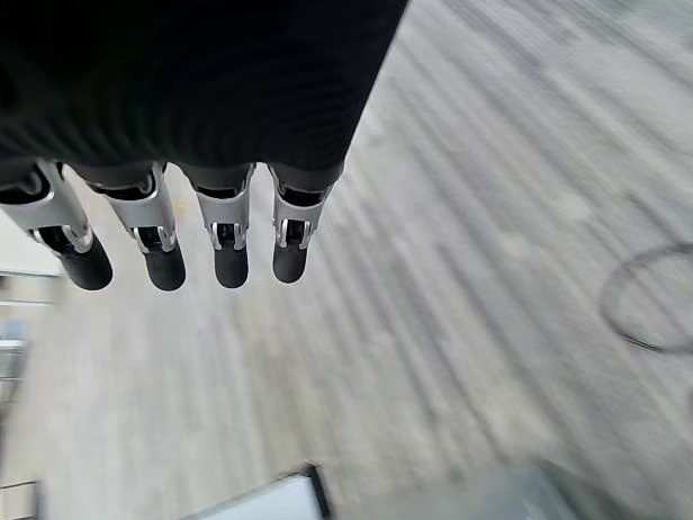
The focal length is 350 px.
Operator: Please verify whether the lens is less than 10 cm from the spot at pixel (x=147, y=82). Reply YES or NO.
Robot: YES
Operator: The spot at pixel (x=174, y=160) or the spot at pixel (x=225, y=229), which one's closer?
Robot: The spot at pixel (x=174, y=160)
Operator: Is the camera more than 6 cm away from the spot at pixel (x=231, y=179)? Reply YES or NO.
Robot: YES
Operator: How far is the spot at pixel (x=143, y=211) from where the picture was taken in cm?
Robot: 11.4 cm
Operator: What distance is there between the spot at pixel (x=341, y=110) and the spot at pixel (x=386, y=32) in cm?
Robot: 1.7 cm
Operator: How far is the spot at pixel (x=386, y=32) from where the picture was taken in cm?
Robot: 5.9 cm
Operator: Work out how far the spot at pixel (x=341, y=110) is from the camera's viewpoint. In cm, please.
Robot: 7.3 cm
